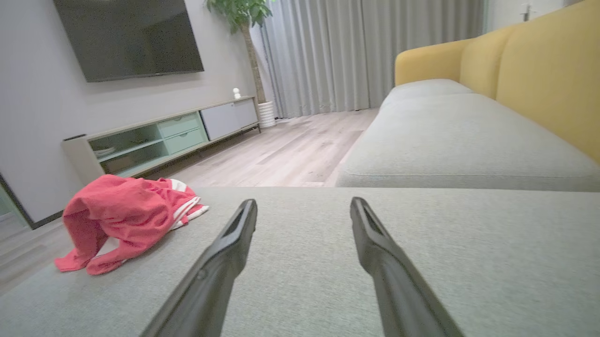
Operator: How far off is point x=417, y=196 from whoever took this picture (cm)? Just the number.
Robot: 36
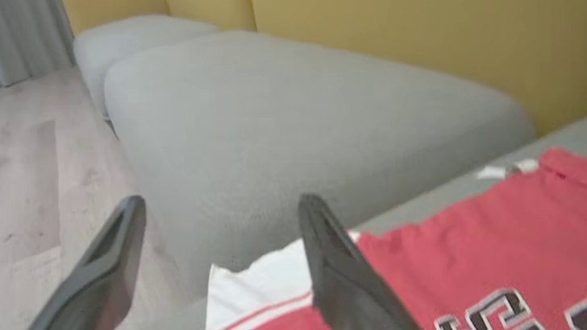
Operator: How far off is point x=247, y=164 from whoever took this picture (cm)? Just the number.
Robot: 54
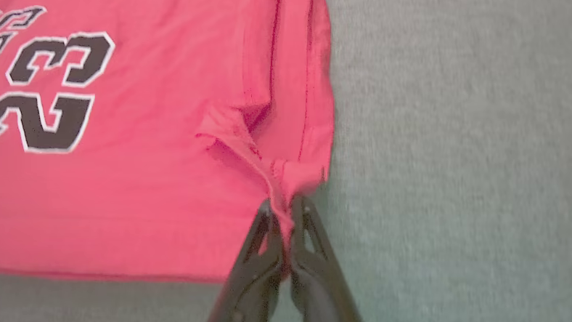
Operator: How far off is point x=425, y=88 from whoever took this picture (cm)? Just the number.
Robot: 20
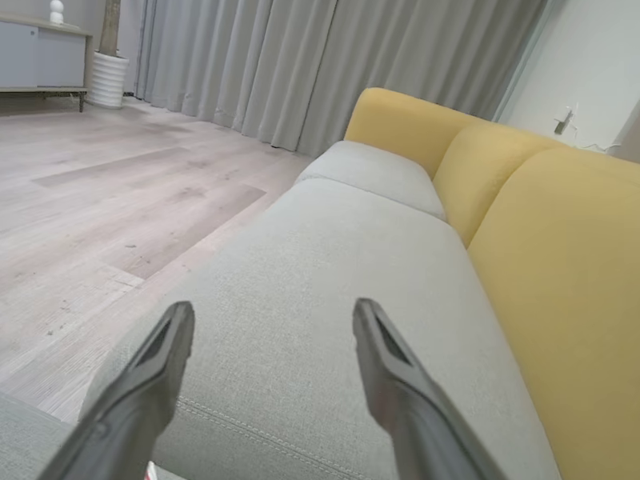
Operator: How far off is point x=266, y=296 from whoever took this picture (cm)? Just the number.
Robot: 55
